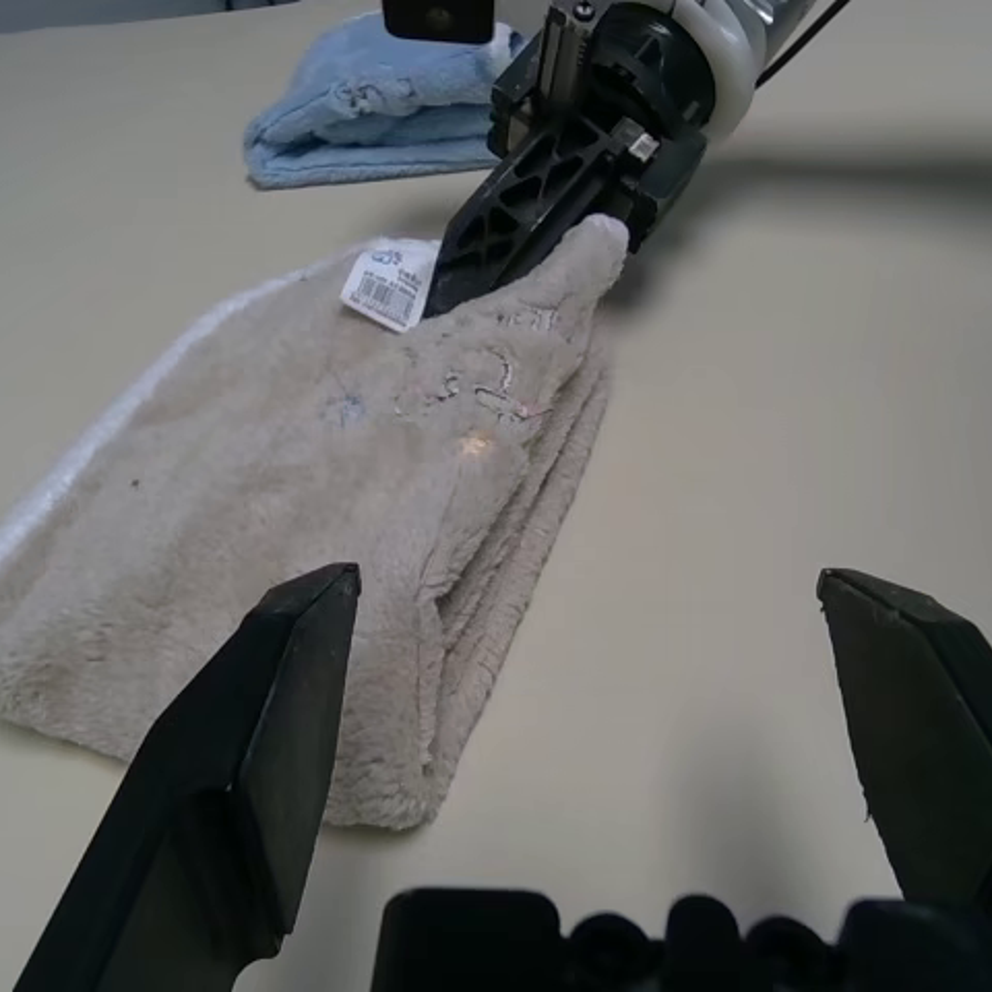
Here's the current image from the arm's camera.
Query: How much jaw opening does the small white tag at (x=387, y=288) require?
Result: Roughly 1.0 inches
